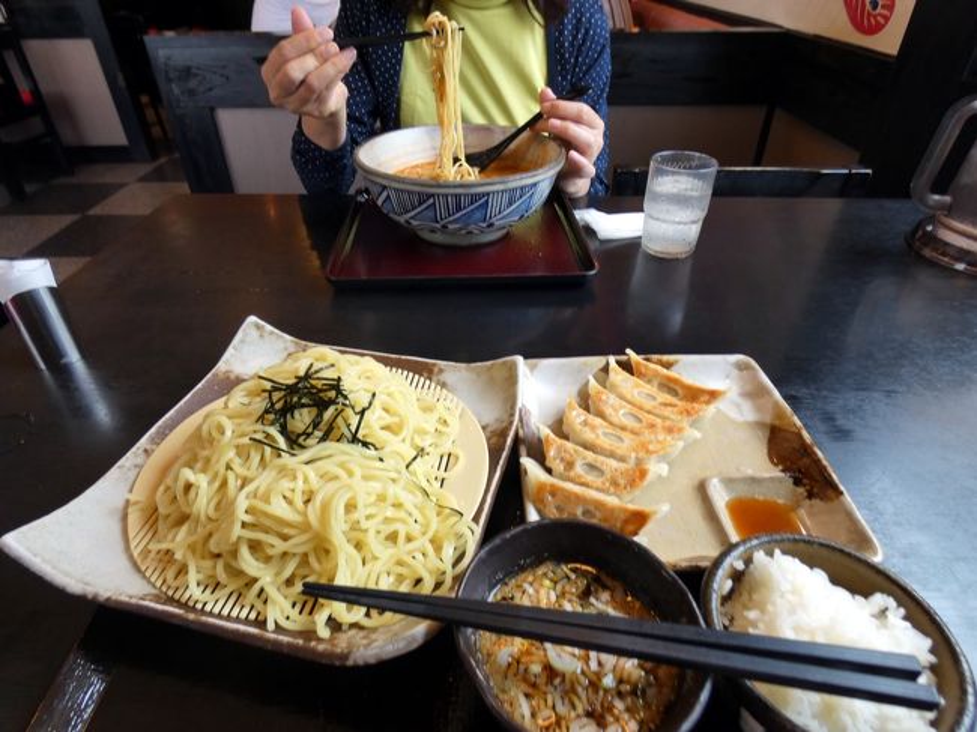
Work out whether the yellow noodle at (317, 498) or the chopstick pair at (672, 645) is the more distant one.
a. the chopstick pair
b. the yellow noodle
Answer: b. the yellow noodle
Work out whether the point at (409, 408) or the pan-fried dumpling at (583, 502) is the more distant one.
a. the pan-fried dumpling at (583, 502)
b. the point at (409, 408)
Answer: b. the point at (409, 408)
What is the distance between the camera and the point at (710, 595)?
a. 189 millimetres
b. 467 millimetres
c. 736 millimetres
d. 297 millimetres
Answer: d. 297 millimetres
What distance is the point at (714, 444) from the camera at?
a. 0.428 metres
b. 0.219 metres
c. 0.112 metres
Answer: a. 0.428 metres
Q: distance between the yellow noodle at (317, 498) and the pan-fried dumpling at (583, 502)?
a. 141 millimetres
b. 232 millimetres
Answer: a. 141 millimetres
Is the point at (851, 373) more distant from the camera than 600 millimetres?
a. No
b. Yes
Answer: a. No
